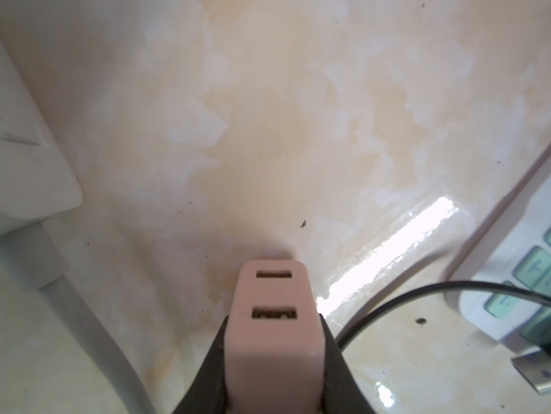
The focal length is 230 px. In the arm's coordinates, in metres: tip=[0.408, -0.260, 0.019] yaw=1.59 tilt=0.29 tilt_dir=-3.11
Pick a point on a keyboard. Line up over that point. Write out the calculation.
Keyboard: at (534, 250)
Spot straight below the gripper: (269, 320)
Gap right in the picture ≈ 0.106 m
Gap up in the picture ≈ 0.031 m
Picture right, in the arm's axes = (cos(yaw), sin(yaw)) = (cos(1.59), sin(1.59)) = (-0.019, 1.000)
Picture up, in the arm's axes = (-sin(yaw), cos(yaw)) = (-1.000, -0.019)
Move = gap right * picture right + gap up * picture up = 0.106 * (-0.019, 1.000) + 0.031 * (-1.000, -0.019) = (-0.033, 0.105) m
Goal = tip + move = (0.408, -0.260) + (-0.033, 0.105) = (0.375, -0.155) m
Length of the move = sqrt((-0.033)^2 + 0.105^2) = 0.110 m
Lined up before moving (within 0.02 m)? 0.110 >= 0.02, so no
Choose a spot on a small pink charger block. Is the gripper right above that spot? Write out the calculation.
Small pink charger block: at (274, 334)
Spot straight below the gripper: (269, 320)
Gap right in the picture ≈ 0.001 m
Gap up in the picture ≈ 0.023 m (measured in the arm's xy plane; from this camera angle, the point appears below the landing spot)
Picture right, in the arm's axes = (cos(yaw), sin(yaw)) = (cos(1.59), sin(1.59)) = (-0.019, 1.000)
Picture up, in the arm's axes = (-sin(yaw), cos(yaw)) = (-1.000, -0.019)
Move = gap right * picture right + gap up * picture up = 0.001 * (-0.019, 1.000) + 0.023 * (-1.000, -0.019) = (-0.023, 0.001) m
Goal = tip + move = (0.408, -0.260) + (-0.023, 0.001) = (0.385, -0.259) m
Length of the move = sqrt((-0.023)^2 + 0.001^2) = 0.023 m
Lined up (within 0.02 m)? 0.023 >= 0.02, so no
